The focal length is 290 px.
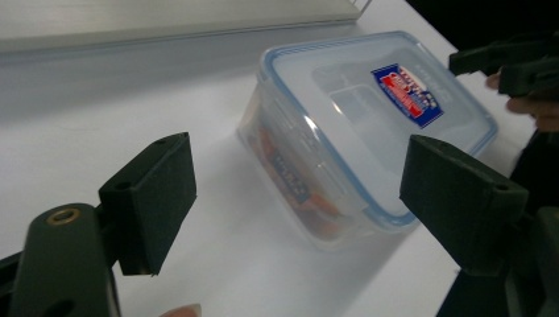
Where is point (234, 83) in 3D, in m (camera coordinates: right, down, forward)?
(-0.037, -0.062, 0.239)

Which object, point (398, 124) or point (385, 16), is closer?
point (398, 124)

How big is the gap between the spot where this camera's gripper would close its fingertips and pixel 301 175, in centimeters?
6.0

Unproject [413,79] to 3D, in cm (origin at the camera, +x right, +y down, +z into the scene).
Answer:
(10.4, -6.0, 21.8)

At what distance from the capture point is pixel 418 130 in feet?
0.615

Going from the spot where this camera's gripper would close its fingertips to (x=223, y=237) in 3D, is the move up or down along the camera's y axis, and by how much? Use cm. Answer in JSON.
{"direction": "down", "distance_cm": 3.9}

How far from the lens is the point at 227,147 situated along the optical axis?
7.88 inches

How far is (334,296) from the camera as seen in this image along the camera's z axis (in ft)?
0.567

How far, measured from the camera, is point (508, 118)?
1.459ft

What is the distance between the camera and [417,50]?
25.5 cm

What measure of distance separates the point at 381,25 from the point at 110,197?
0.486 meters

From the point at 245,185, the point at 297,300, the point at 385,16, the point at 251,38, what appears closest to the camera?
the point at 297,300

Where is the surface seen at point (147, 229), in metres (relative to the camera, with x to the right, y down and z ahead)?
(-0.034, 0.018, 0.074)

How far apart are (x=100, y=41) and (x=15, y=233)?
133 millimetres

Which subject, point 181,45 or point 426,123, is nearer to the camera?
point 426,123

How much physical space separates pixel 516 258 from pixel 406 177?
0.040 m

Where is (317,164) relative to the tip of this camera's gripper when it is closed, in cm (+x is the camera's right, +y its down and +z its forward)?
(1.1, -0.3, 4.4)

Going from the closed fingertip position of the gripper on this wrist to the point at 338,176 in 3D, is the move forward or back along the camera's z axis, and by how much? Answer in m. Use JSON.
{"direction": "forward", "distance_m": 0.034}

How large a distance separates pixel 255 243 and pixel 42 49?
17.8 centimetres

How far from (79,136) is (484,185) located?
7.40 inches

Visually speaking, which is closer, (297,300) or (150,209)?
(150,209)

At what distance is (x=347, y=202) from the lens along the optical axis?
0.489 ft

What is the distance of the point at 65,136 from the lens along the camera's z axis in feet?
0.514

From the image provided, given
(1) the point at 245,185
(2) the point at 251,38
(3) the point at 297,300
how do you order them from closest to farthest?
(3) the point at 297,300
(1) the point at 245,185
(2) the point at 251,38

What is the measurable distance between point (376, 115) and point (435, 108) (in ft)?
0.212

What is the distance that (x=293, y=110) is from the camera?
0.510 ft

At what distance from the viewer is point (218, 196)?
0.581 ft
